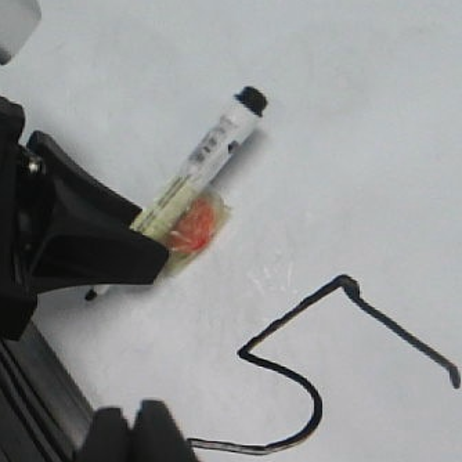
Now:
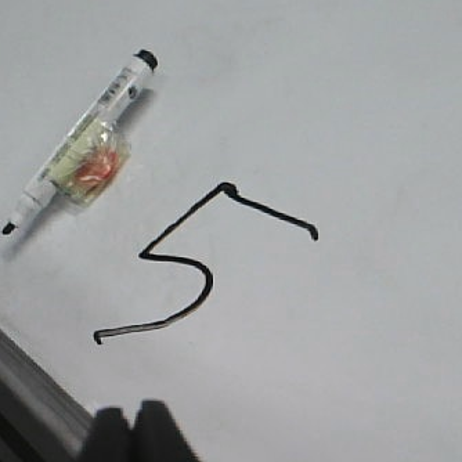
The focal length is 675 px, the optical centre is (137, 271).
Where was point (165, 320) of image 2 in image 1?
[265, 446]
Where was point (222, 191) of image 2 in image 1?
[340, 287]
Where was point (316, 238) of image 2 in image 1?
[456, 385]
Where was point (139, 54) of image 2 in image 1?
[241, 95]
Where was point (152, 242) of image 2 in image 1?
[254, 339]
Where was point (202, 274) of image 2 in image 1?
[310, 397]
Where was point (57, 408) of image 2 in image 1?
out of view
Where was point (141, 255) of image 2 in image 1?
[240, 353]
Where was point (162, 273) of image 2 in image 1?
[263, 383]
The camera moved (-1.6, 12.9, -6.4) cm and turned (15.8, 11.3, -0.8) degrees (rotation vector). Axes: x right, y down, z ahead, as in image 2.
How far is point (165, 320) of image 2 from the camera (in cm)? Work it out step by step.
In image 1: (265, 446)
Lens distortion: small
With the camera's turn undone = (265, 446) rotated by (-15.8, -11.3, 0.8) degrees = (133, 662)
Disparity in y = 662 - 320 = 342 px
Pixels from centre = 662 - 271 = 391 px
Depth = (focal length · move down - pixels from centre · move ahead) / disparity = (675 · 12.9 - 391 · (-6.4)) / 342 = (8707.5 - (-2502.4)) / 342 = 11209.9 / 342 = 32.8 cm
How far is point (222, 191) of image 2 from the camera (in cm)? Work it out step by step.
In image 1: (340, 287)
Lens distortion: small
With the camera's turn undone = (340, 287) rotated by (-15.8, -11.3, 0.8) degrees = (205, 478)
Disparity in y = 478 - 191 = 287 px
Pixels from centre = 478 - 271 = 207 px
Depth = (focal length · move down - pixels from centre · move ahead) / disparity = (675 · 12.9 - 207 · (-6.4)) / 287 = (8707.5 - (-1324.8)) / 287 = 10032.3 / 287 = 35.0 cm
